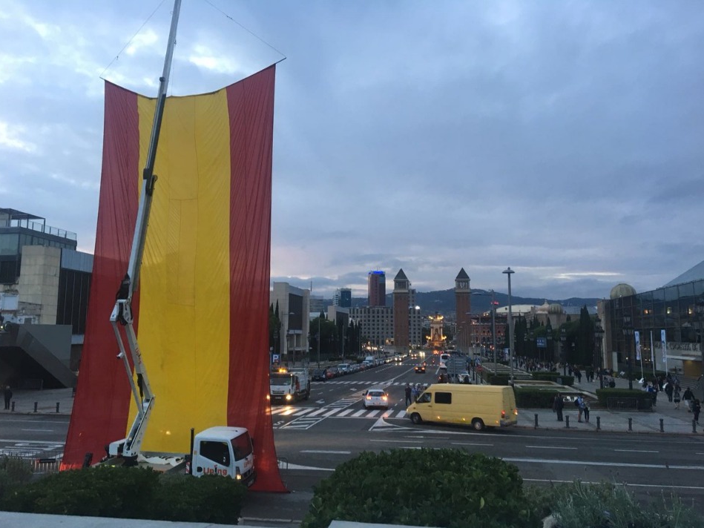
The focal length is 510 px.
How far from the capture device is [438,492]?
5752 millimetres

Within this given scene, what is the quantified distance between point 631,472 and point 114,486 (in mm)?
17378

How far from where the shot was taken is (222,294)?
15.5 m

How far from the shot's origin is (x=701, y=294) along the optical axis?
43.9m

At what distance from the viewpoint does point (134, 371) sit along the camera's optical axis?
49.3 feet

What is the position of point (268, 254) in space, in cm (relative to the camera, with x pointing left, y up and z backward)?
(255, 28, -1555)

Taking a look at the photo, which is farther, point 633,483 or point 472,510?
point 633,483

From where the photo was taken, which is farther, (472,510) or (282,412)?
(282,412)

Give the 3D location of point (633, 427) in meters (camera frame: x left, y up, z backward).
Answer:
(-15.63, -9.07, -28.46)

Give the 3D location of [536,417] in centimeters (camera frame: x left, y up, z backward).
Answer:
(-1036, -864, -2877)

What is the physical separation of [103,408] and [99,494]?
908 centimetres

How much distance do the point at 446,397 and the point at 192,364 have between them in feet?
56.2

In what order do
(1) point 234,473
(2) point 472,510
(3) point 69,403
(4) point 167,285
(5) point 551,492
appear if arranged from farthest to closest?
1. (3) point 69,403
2. (4) point 167,285
3. (1) point 234,473
4. (5) point 551,492
5. (2) point 472,510

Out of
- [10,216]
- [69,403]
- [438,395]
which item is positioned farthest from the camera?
[10,216]

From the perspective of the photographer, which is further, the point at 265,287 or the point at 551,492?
the point at 265,287

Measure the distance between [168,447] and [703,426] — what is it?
2864 cm

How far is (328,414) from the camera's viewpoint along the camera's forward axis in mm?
32528

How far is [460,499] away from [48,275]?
54615mm

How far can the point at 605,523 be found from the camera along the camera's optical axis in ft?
17.8

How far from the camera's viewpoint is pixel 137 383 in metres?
13.9

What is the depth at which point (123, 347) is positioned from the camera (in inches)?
520

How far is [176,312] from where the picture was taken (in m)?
15.6

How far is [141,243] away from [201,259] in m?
2.72
